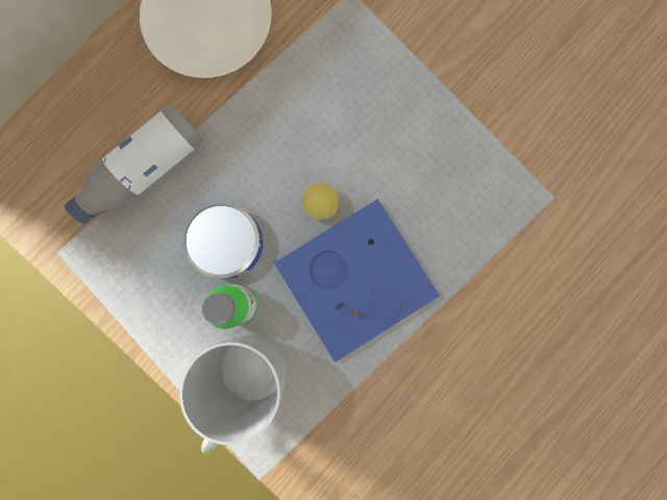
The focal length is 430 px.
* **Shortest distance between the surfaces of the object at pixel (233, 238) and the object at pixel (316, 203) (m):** 0.057 m
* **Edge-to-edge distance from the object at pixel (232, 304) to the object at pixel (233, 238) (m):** 0.009 m
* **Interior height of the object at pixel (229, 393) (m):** 0.113 m
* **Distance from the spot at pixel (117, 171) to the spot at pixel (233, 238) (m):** 0.144 m
